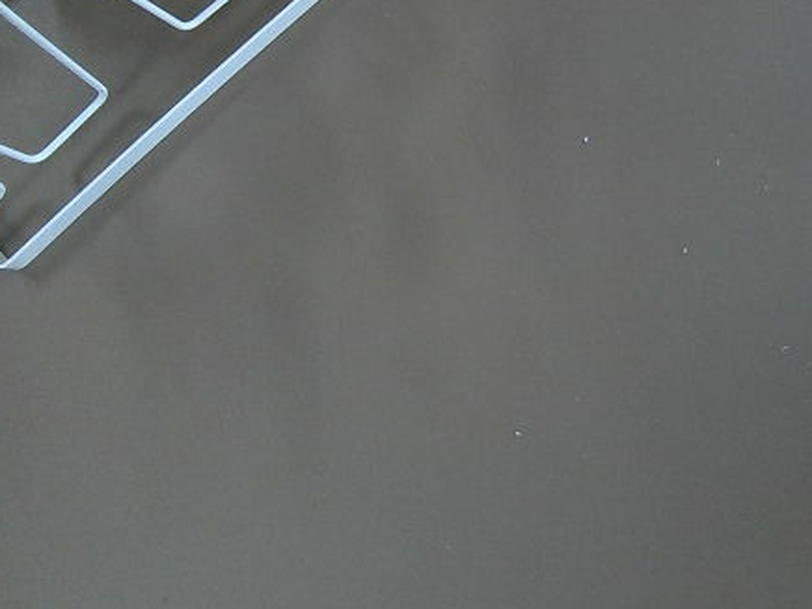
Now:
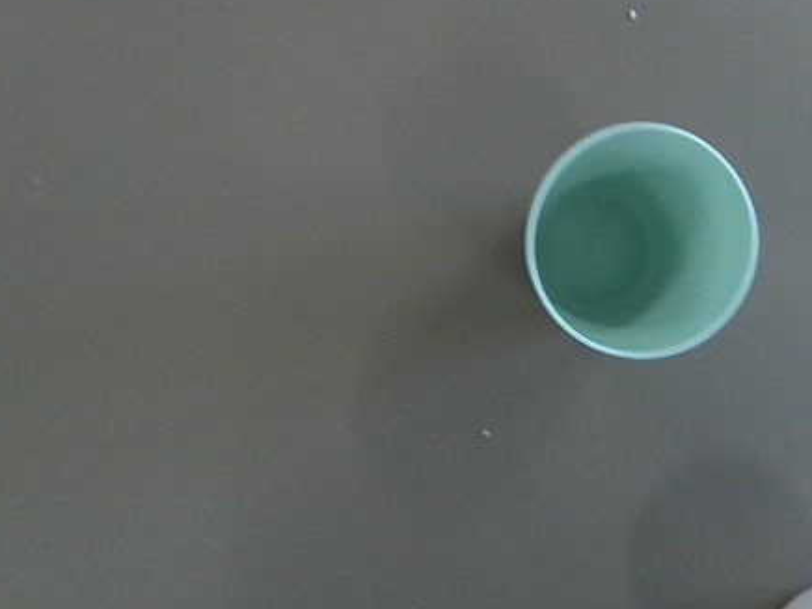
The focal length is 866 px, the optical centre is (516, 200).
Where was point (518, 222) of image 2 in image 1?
out of view
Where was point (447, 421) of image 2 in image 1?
out of view
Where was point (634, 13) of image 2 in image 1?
out of view
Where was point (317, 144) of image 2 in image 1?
out of view
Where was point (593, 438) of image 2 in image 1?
out of view
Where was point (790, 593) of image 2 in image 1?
out of view
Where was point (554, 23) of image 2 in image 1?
out of view
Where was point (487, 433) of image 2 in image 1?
out of view
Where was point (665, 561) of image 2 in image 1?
out of view
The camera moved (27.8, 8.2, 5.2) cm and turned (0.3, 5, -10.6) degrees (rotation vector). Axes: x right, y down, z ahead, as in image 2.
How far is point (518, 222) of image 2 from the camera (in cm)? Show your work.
Match in image 1: out of view, so can't triangulate
Depth ≈ 35.8 cm
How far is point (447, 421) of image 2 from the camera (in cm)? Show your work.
Match in image 1: out of view, so can't triangulate
Depth ≈ 34.5 cm
